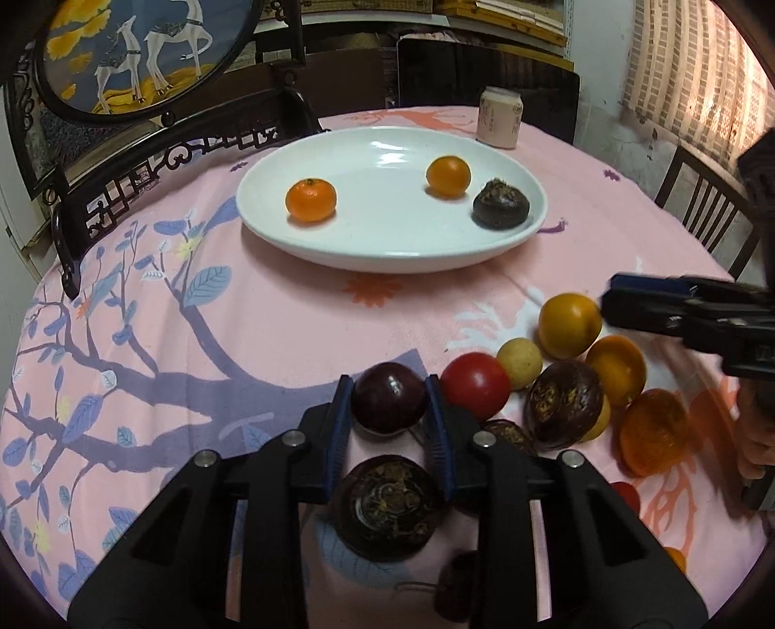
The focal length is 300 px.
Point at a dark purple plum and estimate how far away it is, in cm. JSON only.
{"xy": [389, 398], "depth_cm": 10.4}
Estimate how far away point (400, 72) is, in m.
0.818
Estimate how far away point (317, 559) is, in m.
0.084
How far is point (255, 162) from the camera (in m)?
0.330
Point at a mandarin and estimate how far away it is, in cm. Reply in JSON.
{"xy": [310, 200], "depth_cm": 19.7}
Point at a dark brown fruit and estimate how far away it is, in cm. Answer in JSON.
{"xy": [500, 203], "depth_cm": 20.7}
